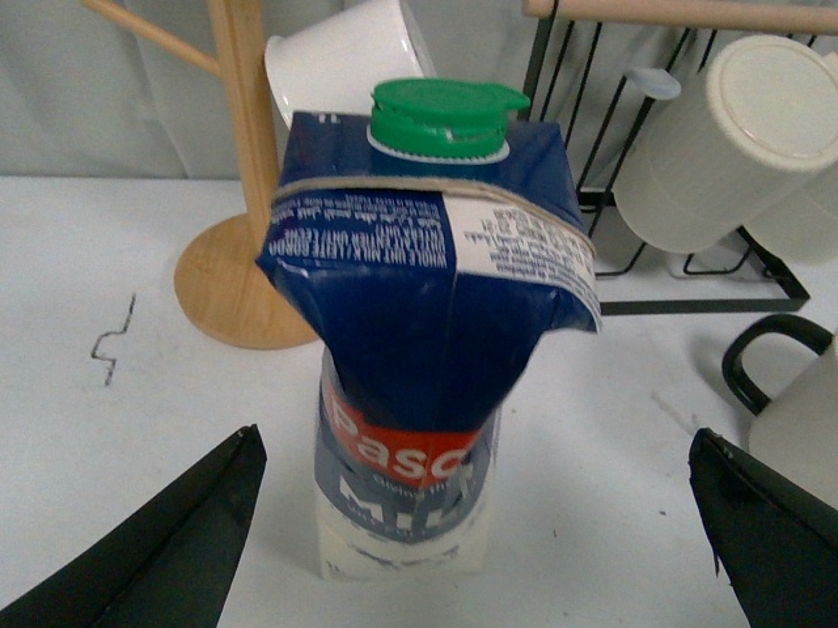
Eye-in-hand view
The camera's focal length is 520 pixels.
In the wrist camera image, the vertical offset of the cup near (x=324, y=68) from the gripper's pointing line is 51 millimetres up.
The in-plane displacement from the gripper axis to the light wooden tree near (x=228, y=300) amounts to 125 millimetres to the left and 80 millimetres down.
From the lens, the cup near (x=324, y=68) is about 230 millimetres away.
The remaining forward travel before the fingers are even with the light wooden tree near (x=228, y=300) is 207 millimetres.
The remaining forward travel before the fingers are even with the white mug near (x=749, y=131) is 168 millimetres.
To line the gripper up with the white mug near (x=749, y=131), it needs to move 141 millimetres to the right.
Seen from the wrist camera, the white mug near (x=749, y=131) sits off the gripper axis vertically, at 27 millimetres up.
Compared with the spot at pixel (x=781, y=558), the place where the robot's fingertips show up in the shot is higher.
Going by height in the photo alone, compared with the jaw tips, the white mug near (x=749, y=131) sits higher.
